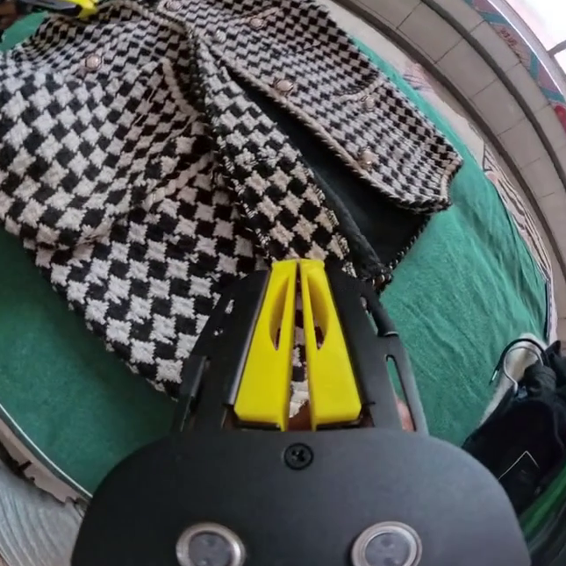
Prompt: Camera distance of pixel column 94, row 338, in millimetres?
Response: 143

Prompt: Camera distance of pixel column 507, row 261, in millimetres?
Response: 336

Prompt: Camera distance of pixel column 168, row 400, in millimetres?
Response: 154

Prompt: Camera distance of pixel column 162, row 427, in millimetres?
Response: 148

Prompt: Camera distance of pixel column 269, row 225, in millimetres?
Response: 162

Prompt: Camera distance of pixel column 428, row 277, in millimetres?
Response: 247

